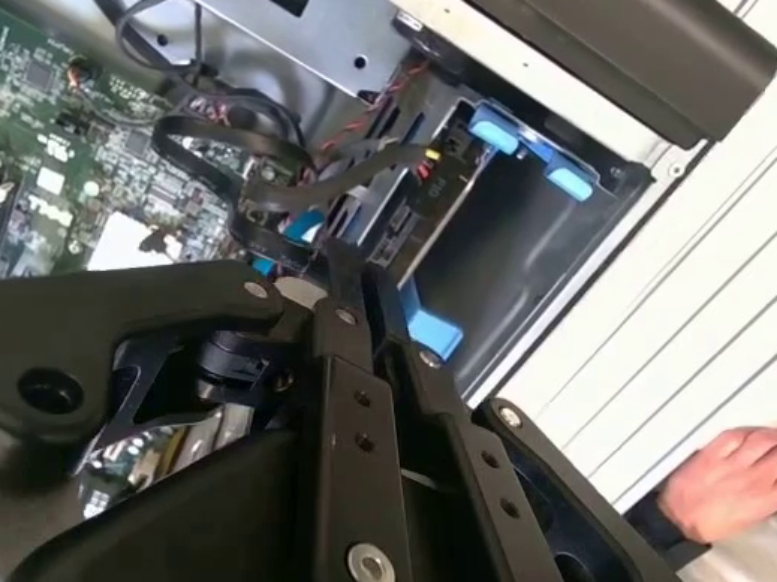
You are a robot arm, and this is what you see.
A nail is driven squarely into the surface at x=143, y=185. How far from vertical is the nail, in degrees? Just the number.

3

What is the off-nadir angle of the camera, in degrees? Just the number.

29

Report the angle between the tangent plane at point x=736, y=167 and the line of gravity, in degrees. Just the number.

90

